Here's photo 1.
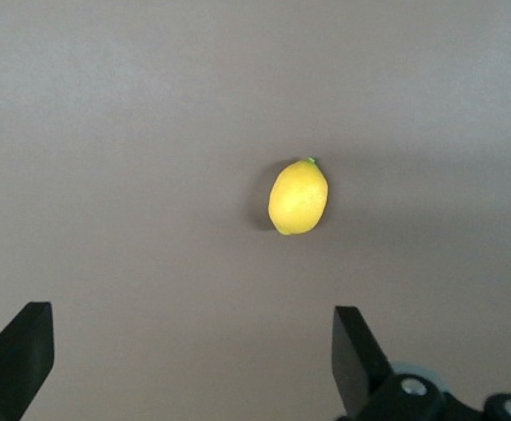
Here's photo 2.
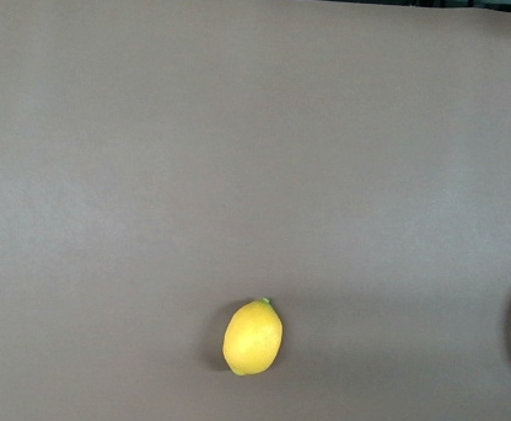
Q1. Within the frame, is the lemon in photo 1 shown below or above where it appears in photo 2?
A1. above

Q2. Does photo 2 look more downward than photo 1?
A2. no

